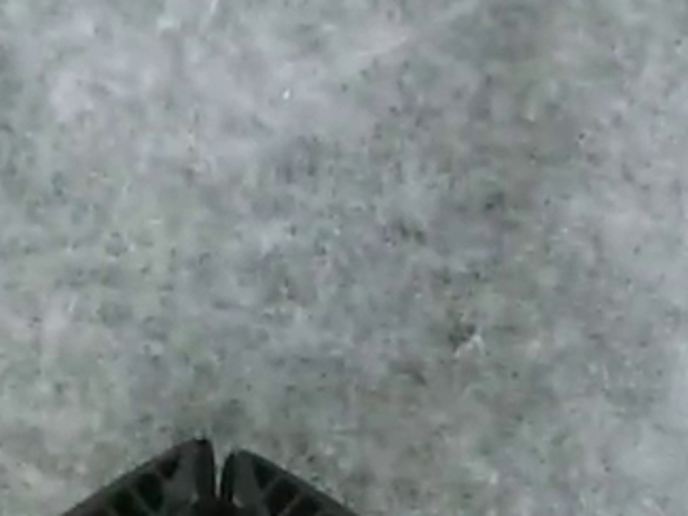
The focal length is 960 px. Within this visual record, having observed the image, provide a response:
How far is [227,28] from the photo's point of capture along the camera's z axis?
14.7cm

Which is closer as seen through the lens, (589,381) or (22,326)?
(22,326)

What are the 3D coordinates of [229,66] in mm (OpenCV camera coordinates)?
(-17, -29, 147)

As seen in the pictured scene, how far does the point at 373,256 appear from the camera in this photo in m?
0.149

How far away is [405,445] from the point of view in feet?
0.484

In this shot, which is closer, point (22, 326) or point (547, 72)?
point (22, 326)

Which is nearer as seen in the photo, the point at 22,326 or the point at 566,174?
the point at 22,326

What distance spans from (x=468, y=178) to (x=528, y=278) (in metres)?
0.018

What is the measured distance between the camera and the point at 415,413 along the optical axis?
0.149 metres

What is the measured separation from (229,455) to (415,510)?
0.116 feet

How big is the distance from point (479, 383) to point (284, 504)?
0.150 ft

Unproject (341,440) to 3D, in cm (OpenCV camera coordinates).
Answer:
(0.0, 2.8, 14.5)

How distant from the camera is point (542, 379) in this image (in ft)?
0.507

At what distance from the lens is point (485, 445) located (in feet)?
0.495

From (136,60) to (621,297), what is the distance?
0.280 ft

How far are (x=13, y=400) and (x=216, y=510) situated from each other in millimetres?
35

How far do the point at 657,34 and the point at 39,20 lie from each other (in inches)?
3.93

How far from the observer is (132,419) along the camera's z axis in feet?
0.448

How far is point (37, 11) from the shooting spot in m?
0.140

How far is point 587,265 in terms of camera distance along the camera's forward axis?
159mm

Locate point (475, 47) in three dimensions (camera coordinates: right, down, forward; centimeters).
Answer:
(2.1, -3.3, 15.8)
